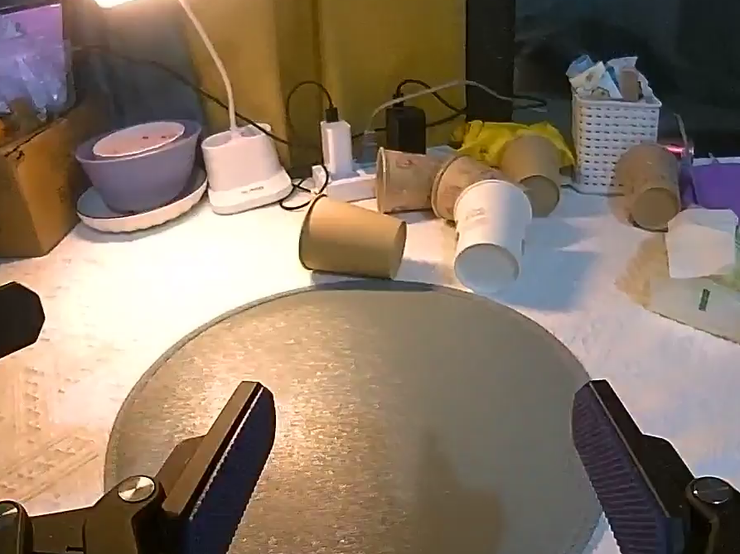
<question>What distance separates the cardboard box at pixel (8, 199) from the camera? Give it in centimetres.</question>
<answer>40.8 cm.</answer>
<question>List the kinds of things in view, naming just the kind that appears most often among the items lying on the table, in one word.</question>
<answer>Cups</answer>
<question>checking depth order, the object at pixel (708, 265) or the bowl at pixel (141, 166) nearer the camera?</question>
<answer>The object at pixel (708, 265).</answer>
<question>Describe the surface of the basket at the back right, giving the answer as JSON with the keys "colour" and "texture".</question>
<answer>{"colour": "white", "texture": "woven-look with rows of small holes"}</answer>
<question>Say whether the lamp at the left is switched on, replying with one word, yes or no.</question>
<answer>Yes</answer>
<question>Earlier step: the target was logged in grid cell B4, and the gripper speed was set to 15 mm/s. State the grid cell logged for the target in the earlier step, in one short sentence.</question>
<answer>The target was logged in grid cell B4.</answer>
<question>More than 9.1 cm wide: is that true of the paper cup at pixel (352, 238)? Yes or no?</question>
<answer>No.</answer>
